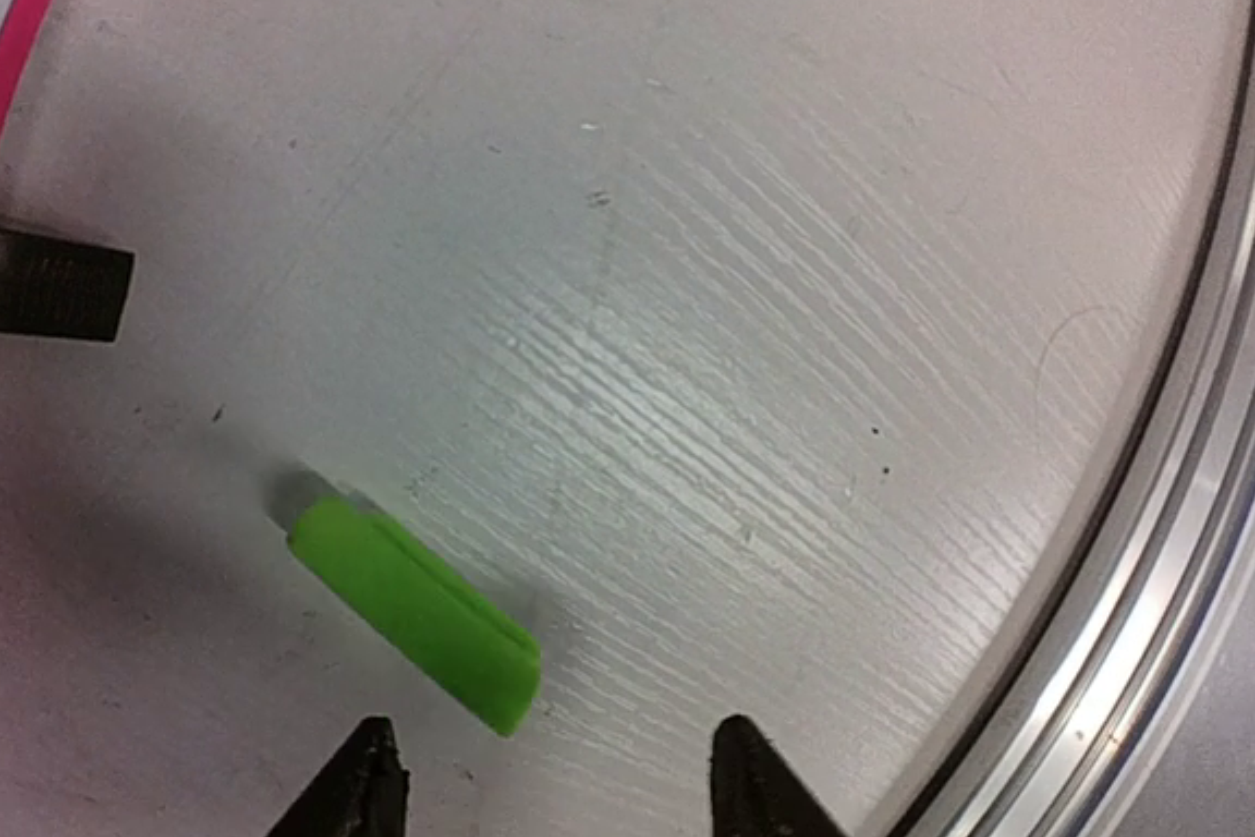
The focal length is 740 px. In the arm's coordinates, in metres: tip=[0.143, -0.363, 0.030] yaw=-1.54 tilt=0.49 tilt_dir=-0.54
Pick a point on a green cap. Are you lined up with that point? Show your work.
Green cap: at (412, 615)
Where the gripper would land: (544, 704)
Offset right in the picture ≈ -0.020 m
Offset up in the picture ≈ 0.016 m
Picture right, in the arm's axes = (cos(yaw), sin(yaw)) = (cos(-1.54), sin(-1.54)) = (0.031, -1.000)
Picture up, in the arm's axes = (-sin(yaw), cos(yaw)) = (1.000, 0.031)
Move = offset right · picture right + offset up · picture up = -0.020 · (0.031, -1.000) + 0.016 · (1.000, 0.031) = (0.015, 0.020) m
Target = tip + move = (0.143, -0.363) + (0.015, 0.020) = (0.158, -0.343) m
Length of the move = √(0.015² + 0.020²) = 0.025 m
Lined up (within 0.02 m)? 0.025 ≥ 0.02, so no
